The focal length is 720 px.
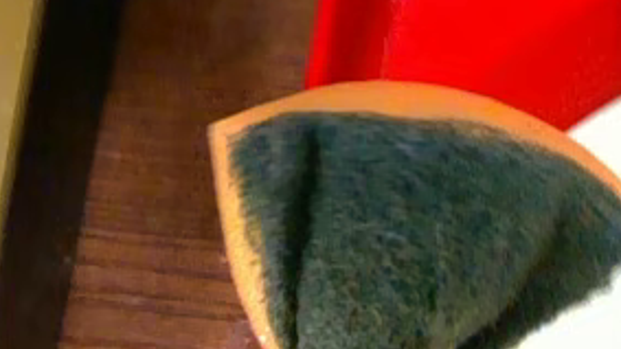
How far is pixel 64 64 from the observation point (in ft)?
0.596

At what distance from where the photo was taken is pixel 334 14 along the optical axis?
16.0 centimetres

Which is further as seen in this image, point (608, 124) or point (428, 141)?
point (608, 124)

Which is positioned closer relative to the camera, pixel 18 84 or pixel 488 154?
pixel 488 154

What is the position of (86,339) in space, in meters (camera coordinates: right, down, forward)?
(-0.057, 0.042, 0.189)

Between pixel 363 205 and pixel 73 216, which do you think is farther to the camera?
pixel 73 216

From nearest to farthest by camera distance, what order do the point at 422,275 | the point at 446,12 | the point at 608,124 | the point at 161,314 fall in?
the point at 422,275, the point at 608,124, the point at 446,12, the point at 161,314

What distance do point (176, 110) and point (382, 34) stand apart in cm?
5.6

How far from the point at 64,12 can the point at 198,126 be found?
0.043 meters

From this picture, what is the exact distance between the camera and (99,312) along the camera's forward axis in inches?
7.40

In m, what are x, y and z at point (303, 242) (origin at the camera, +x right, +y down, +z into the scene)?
(-0.001, 0.008, 0.081)

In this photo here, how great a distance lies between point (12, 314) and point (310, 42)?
0.102 m

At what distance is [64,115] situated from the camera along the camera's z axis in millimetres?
183

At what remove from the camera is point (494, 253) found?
82mm

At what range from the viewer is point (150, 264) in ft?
0.607

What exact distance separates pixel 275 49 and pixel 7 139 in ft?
0.244

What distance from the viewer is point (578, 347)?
0.155m

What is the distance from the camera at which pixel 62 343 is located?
19.0 centimetres

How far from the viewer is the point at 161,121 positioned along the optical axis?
0.603ft

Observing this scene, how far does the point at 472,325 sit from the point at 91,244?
129 mm

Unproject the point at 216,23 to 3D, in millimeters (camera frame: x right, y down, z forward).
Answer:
(-23, -38, 180)

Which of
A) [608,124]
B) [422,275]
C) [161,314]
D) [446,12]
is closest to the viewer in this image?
[422,275]

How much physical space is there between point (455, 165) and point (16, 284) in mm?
141
